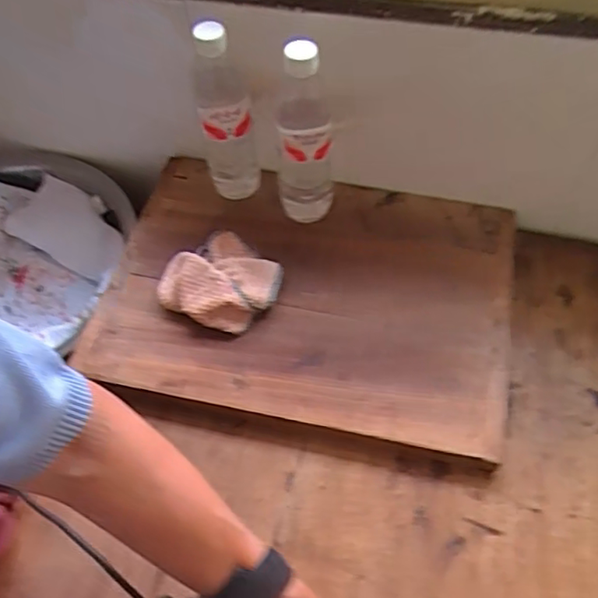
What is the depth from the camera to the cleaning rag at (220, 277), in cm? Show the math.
Opposite edges: (172, 257), (270, 306)
Real span parallel to the image plane ~ 12.6 cm
Span in the image = sqrt((270 - 172)**2 + (306 - 257)**2) = 110 px
Focal length ~ 600 px
Distance = focal length * real span / span in the image = 600 * 12.6 / 110 = 68.7 cm
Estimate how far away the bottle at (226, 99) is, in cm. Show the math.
Opposite edges: (209, 20), (238, 199)
Real span parallel to the image plane ~ 21.2 cm
Span in the image = sqrt((238 - 209)**2 + (199 - 20)**2) = 181 px
Distance = focal length * real span / span in the image = 600 * 21.2 / 181 = 70.3 cm
